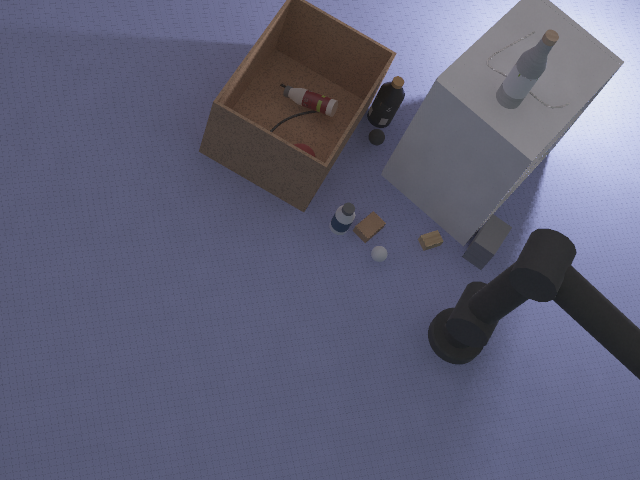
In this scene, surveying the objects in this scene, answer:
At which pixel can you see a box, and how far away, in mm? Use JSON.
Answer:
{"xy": [369, 227], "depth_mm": 2681}

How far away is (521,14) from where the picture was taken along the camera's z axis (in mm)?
2588

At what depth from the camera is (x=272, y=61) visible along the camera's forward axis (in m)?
2.867

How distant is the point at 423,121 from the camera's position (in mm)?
2550

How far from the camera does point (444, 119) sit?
2.498 m

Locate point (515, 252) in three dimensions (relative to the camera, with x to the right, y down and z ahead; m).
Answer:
(0.498, 0.032, 2.787)

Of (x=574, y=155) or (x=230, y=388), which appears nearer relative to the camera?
(x=230, y=388)

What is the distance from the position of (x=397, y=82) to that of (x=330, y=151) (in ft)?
0.796

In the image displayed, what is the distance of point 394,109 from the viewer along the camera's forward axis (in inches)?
109.78

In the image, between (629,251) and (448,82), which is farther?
(629,251)

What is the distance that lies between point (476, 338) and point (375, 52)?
2.509 ft

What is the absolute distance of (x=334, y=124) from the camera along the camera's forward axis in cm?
282.4

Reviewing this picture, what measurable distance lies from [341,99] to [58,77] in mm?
722

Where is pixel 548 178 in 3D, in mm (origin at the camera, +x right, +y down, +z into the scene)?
(611, -164, 2922)

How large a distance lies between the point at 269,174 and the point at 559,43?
2.468 feet

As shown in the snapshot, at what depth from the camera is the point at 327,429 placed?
2445 millimetres

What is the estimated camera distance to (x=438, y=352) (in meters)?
2.582

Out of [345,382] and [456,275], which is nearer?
[345,382]

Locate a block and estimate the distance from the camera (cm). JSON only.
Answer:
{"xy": [430, 240], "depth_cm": 271.1}
